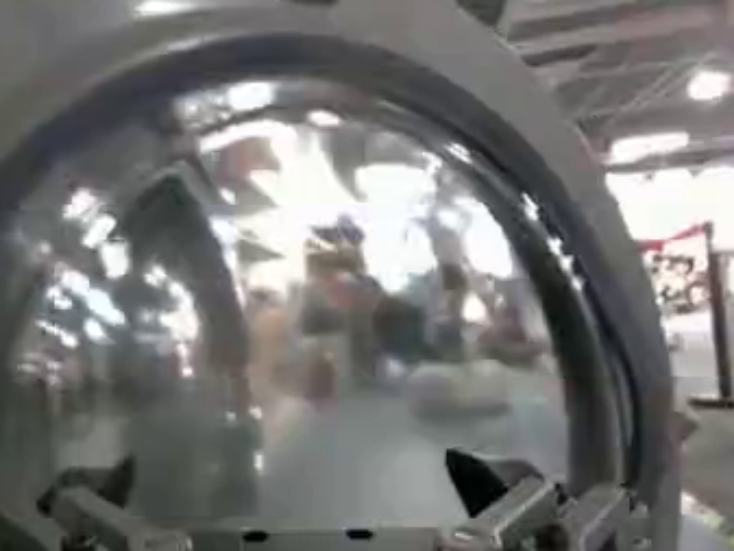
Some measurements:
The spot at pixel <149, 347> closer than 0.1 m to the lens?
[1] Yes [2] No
2
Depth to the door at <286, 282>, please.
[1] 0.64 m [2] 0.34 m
2
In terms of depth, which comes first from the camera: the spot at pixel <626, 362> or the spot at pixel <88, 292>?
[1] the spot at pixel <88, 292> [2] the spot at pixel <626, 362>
1
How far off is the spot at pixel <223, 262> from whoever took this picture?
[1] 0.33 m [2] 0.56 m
1
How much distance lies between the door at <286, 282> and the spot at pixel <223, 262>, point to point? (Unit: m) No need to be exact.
0.03 m
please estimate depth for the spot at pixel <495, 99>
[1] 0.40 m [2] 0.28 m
1
